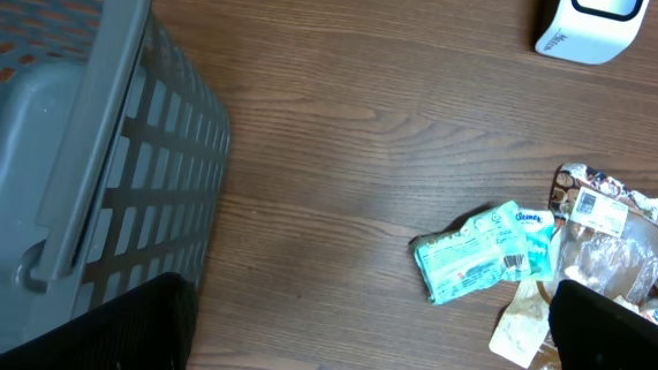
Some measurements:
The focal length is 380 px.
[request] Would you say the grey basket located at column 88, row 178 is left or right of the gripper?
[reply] left
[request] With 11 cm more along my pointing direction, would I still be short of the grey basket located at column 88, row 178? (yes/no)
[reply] no
